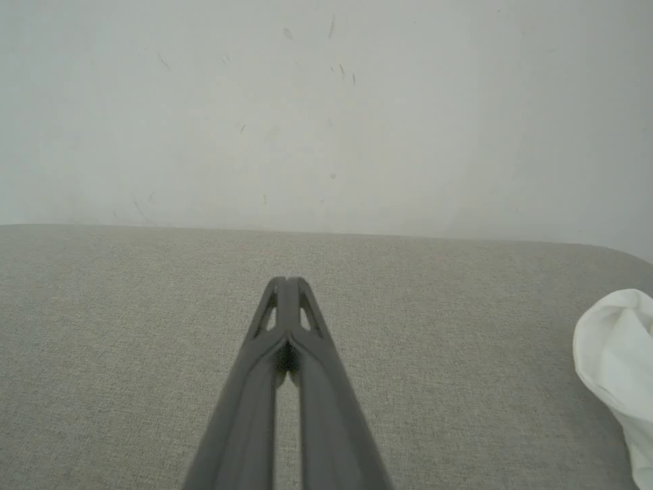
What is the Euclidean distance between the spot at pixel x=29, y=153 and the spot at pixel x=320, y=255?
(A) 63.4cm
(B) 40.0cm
A
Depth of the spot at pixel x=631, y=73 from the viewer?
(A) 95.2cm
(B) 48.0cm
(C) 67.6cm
B
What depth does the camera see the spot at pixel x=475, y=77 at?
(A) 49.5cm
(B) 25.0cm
A
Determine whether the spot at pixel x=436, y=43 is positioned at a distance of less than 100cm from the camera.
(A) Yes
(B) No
A
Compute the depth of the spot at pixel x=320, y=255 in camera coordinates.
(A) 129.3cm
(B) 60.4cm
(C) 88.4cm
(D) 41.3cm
D
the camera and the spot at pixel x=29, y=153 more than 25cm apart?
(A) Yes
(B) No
A
